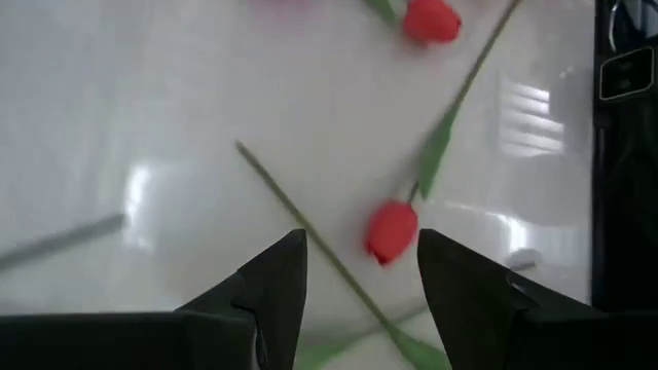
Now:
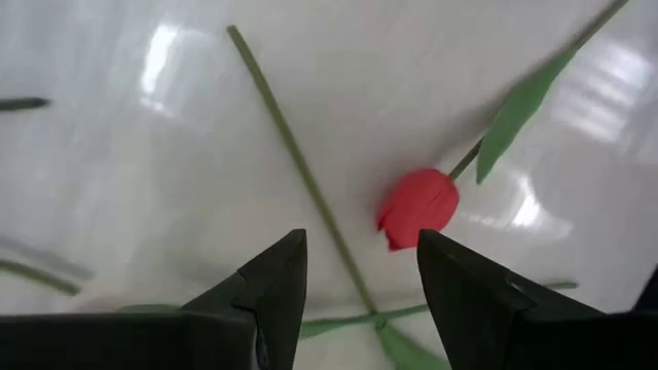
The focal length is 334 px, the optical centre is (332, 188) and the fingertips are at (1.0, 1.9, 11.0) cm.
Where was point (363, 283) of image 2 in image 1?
[370, 301]
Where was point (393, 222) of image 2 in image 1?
[377, 243]
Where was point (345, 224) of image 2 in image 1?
[343, 255]
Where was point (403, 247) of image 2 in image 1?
[389, 257]
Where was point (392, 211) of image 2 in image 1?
[374, 235]
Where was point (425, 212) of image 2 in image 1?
[397, 228]
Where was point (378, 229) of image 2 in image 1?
[369, 253]
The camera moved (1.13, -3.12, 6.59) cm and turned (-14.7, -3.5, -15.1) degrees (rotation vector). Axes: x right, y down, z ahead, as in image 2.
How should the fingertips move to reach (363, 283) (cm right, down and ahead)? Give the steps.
Same point in image 1: (370, 301)
Lens distortion: small
Without the rotation = (370, 301) rotated by (14.7, 3.5, 15.1) degrees = (370, 221)
Shift in y = 221 - 283 = -62 px
Pixels from centre = 221 - 188 = 33 px
Depth = (focal length * move down - pixels from centre * move ahead) / shift = (334 * (-3.12) - 33 * 6.59) / (-62) = (-1042.08 - 217.47) / (-62) = -1259.55 / (-62) = 20.3 cm
Right of the camera = (x - centre x) * depth / focal length = (363 - 332) * 20.3 / 334 = 1.9 cm
Down from the camera = (y - centre y) * depth / focal length = (283 - 188) * 20.3 / 334 = 5.8 cm
Offset = (right, down, depth) - fingertips = (1.9, 5.8, 20.3) - (1.0, 1.9, 11.0) = (0.9, 3.9, 9.3) cm
Would the fingertips close on that exact spot? no
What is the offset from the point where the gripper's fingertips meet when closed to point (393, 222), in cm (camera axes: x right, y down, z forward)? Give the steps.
Same point in image 1: (377, 243)
Lens distortion: small
Without the rotation = (377, 243) rotated by (14.7, 3.5, 15.1) degrees = (392, 170)
Shift in y = 170 - 222 = -52 px
Pixels from centre = 170 - 188 = -18 px
Depth = (focal length * move down - pixels from centre * move ahead) / shift = (334 * (-3.12) - (-18) * 6.59) / (-52) = (-1042.08 - (-118.62)) / (-52) = -923.46 / (-52) = 17.8 cm
Right of the camera = (x - centre x) * depth / focal length = (393 - 332) * 17.8 / 334 = 3.3 cm
Down from the camera = (y - centre y) * depth / focal length = (222 - 188) * 17.8 / 334 = 1.8 cm
Offset = (right, down, depth) - fingertips = (3.3, 1.8, 17.8) - (1.0, 1.9, 11.0) = (2.3, -0.1, 6.8) cm
Would the fingertips close on that exact spot? no
